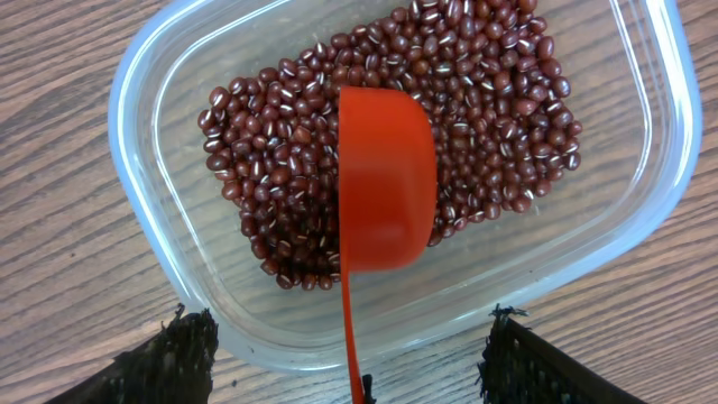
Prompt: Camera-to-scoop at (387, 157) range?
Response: About 10 cm from the camera.

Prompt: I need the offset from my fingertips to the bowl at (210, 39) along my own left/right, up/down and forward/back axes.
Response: Travel 7 cm to the left, 7 cm up and 11 cm forward.

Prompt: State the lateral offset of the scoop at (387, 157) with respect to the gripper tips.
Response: Close to 1 cm to the right.

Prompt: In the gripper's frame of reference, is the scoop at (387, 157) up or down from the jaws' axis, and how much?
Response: Target offset 4 cm up.

